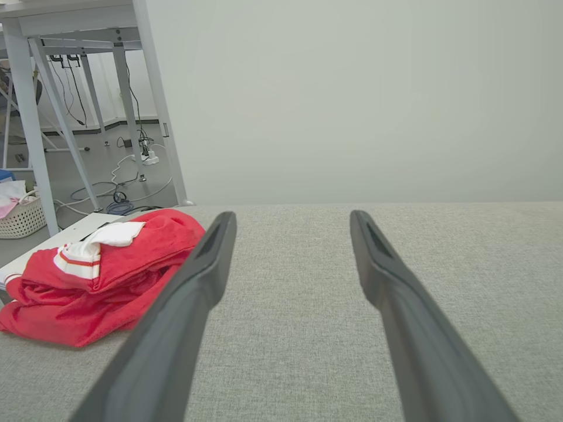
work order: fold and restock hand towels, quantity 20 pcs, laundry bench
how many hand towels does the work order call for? the work order calls for 20 pcs.
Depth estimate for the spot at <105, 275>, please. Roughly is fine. 246 millimeters.
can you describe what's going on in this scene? two dark gripper fingers reach out over a grey, fabric-like surface, with a crumpled red and white cloth lying on the left. a plain pale panel stands behind it. in the back left there's a white metal frame, some loose cables on the floor and part of a woven-looking basket.
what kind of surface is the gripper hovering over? a flat grey fabric-like surface
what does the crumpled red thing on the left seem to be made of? soft fabric
